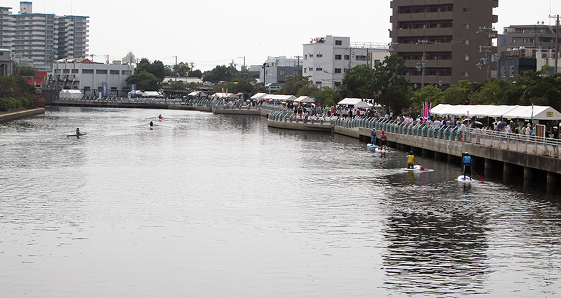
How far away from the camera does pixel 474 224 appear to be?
29831 mm

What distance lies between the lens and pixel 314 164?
52.1 meters

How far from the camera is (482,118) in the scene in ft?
204

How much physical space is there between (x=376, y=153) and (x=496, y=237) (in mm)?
33435

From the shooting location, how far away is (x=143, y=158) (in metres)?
55.2

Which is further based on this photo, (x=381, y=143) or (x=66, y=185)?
(x=381, y=143)

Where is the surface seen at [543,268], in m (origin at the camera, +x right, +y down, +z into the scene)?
(8.37, 3.81, 22.75)

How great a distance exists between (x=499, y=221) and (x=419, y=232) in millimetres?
4670

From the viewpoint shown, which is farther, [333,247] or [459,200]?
[459,200]

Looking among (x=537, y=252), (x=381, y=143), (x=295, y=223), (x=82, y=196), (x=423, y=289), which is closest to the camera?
(x=423, y=289)

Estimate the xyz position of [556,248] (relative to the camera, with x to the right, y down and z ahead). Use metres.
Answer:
(9.83, 3.55, 25.51)

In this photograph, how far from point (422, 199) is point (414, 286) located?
15663mm

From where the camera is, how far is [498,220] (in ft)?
101

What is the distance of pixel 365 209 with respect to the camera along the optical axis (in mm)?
33107

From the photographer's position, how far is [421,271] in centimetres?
2233

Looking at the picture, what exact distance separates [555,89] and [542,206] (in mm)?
23560

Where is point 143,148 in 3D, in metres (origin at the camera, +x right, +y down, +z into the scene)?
(-12.23, -0.06, 64.55)

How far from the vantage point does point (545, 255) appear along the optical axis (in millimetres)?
24535

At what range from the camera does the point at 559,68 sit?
7728 centimetres

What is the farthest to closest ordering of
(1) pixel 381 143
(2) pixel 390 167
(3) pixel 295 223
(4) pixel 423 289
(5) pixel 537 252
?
1. (1) pixel 381 143
2. (2) pixel 390 167
3. (3) pixel 295 223
4. (5) pixel 537 252
5. (4) pixel 423 289

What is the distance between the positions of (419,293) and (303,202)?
49.5 feet

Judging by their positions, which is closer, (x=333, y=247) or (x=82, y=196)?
(x=333, y=247)

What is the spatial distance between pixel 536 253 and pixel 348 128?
54.9 metres
